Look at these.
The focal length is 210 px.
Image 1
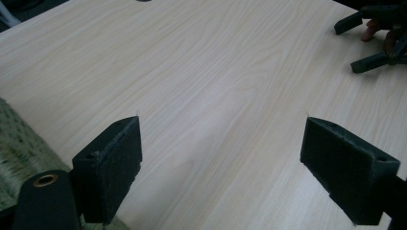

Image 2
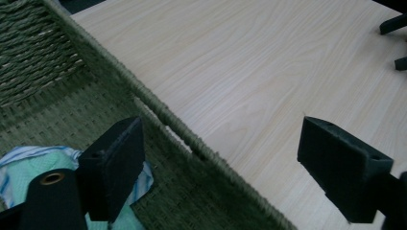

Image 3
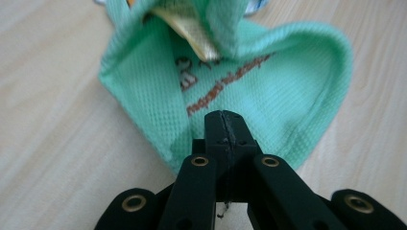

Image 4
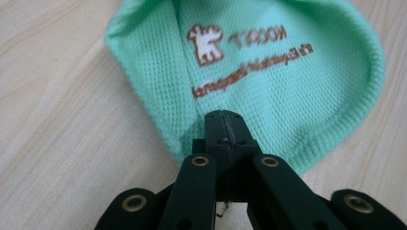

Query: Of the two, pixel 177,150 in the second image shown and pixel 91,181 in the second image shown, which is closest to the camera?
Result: Pixel 91,181 in the second image shown
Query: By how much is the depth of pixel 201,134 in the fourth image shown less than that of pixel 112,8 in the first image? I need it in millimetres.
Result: 274 mm
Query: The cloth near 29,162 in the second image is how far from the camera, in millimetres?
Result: Around 194 mm
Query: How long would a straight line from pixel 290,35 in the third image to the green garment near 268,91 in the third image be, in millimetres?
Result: Around 33 mm
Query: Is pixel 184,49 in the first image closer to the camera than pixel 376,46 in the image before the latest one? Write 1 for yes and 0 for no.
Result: 0
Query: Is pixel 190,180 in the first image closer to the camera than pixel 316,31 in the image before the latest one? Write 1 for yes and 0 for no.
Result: 0
